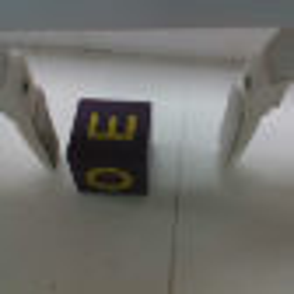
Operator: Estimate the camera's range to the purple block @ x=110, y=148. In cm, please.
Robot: 15.4
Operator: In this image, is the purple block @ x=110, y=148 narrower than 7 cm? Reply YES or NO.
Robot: YES
